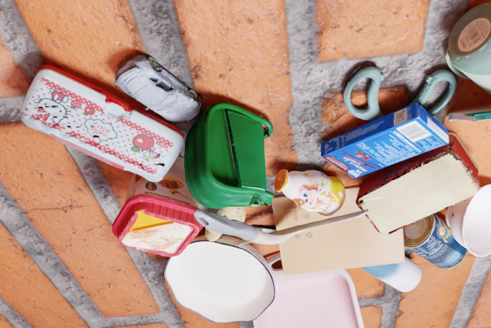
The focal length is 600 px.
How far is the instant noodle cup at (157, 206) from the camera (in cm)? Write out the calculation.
Endpoints: (178, 156), (178, 254)
Actual size ≈ 14.3 cm
Apparent size = 254 - 156 = 98 px
Depth = focal length · actual size / apparent size = 600 · 14.3 / 98 = 87.6 cm
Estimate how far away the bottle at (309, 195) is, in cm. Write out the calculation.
Endpoints: (275, 178), (343, 201)
Actual size ≈ 11.0 cm
Apparent size = √((343 - 275)² + (201 - 178)²) = 72 px
Depth = focal length · actual size / apparent size = 600 · 11.0 / 72 = 91.7 cm
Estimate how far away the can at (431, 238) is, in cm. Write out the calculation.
Endpoints: (416, 221), (451, 268)
Actual size ≈ 10.0 cm
Apparent size = √((451 - 416)² + (268 - 221)²) = 59 px
Depth = focal length · actual size / apparent size = 600 · 10.0 / 59 = 101.7 cm
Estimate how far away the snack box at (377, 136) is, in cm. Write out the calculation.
Endpoints: (329, 162), (436, 119)
Actual size ≈ 16.2 cm
Apparent size = √((436 - 329)² + (162 - 119)²) = 115 px
Depth = focal length · actual size / apparent size = 600 · 16.2 / 115 = 84.5 cm
